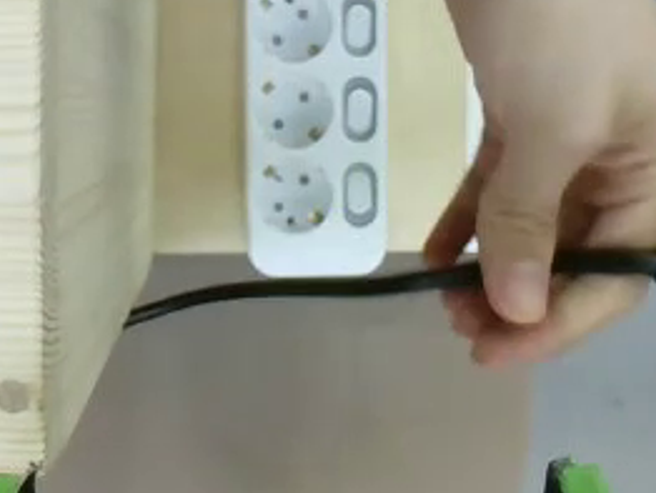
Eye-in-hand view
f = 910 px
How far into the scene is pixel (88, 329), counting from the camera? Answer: Roughly 25.1cm from the viewpoint.
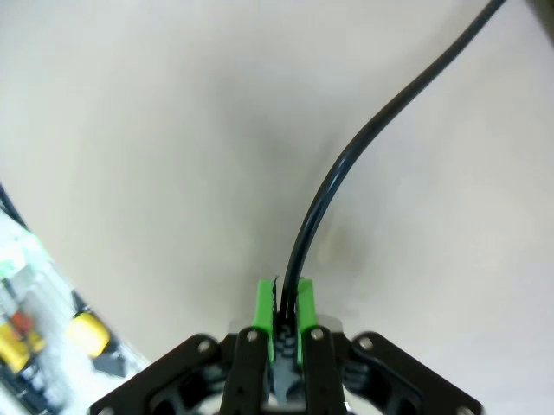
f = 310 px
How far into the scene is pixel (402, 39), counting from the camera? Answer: Roughly 14.9cm from the viewpoint.
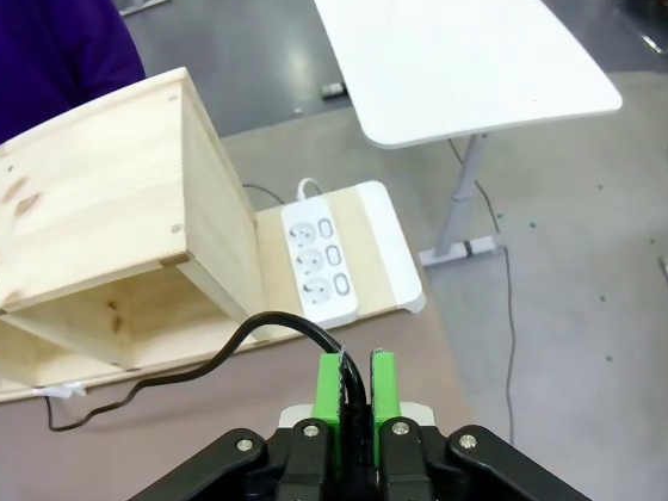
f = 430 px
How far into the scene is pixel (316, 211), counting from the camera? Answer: Roughly 59.0cm from the viewpoint.
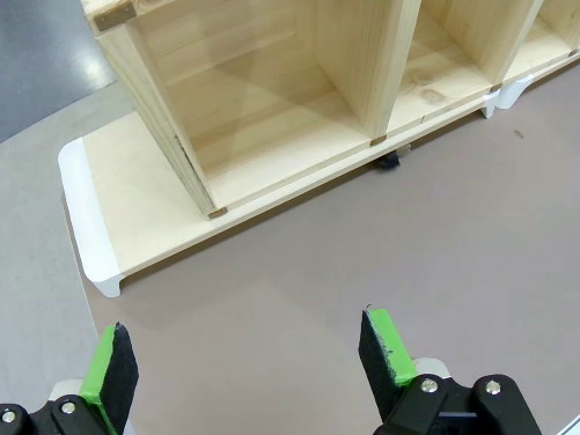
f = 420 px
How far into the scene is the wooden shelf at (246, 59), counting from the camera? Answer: Roughly 49.1cm from the viewpoint.
